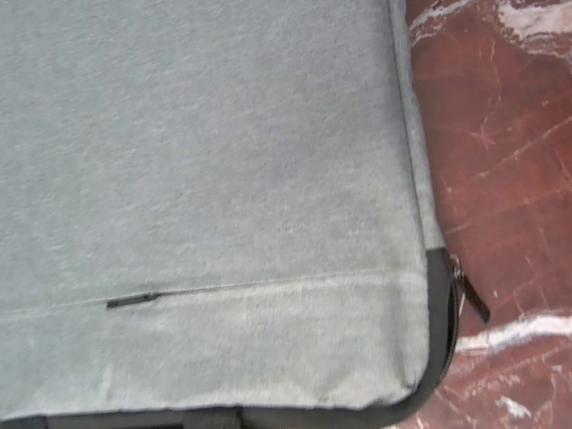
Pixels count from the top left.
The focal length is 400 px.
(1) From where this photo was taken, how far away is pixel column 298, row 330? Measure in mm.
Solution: 209 mm
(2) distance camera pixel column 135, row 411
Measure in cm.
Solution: 23.7 cm
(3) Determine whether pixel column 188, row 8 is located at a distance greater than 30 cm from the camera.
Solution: no
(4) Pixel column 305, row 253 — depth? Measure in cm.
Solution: 21.4 cm
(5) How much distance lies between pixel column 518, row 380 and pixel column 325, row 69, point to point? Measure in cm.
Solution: 18.4 cm
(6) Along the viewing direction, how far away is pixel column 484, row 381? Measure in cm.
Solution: 19.8 cm
